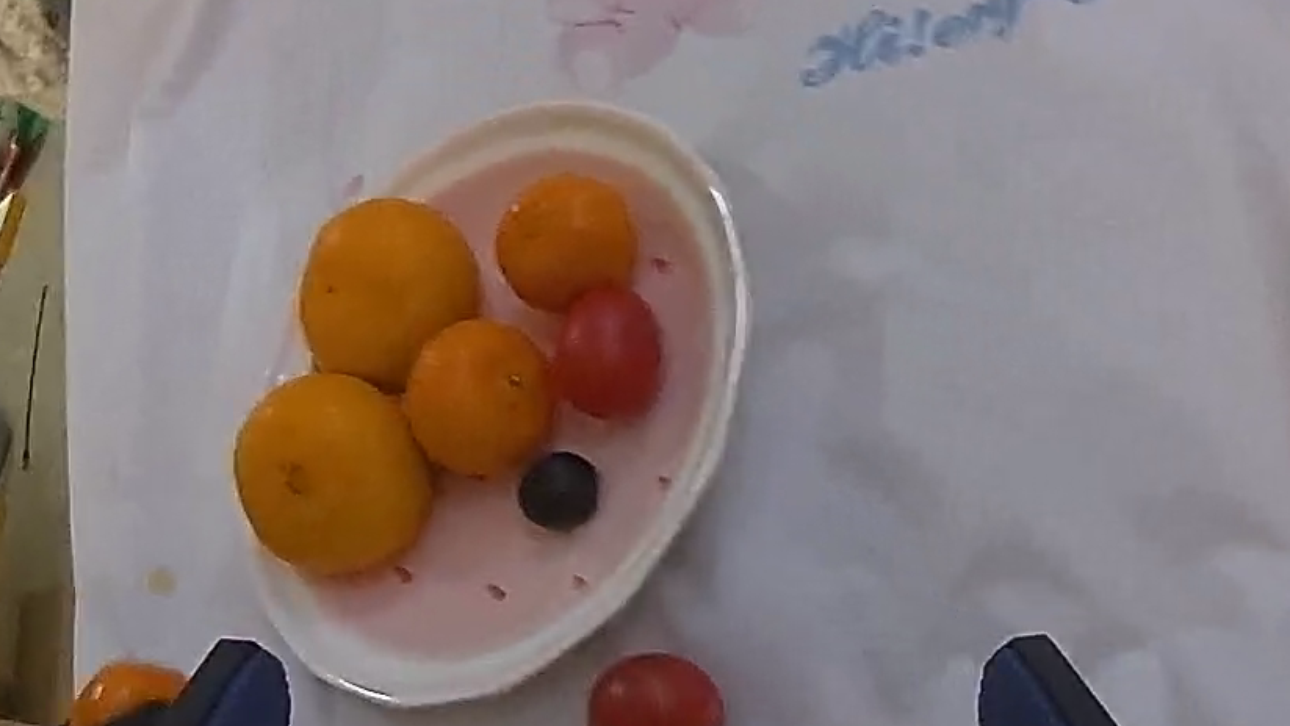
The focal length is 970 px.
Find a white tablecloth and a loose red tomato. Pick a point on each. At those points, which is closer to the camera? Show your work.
White tablecloth: pixel (1143, 366), depth ≈ 19.7 cm
Loose red tomato: pixel (658, 711), depth ≈ 21.8 cm
Compare the depths: 19.7 < 21.8
Answer: white tablecloth
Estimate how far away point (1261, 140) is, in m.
0.193
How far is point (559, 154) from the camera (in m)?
0.309
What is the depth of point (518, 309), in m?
0.309
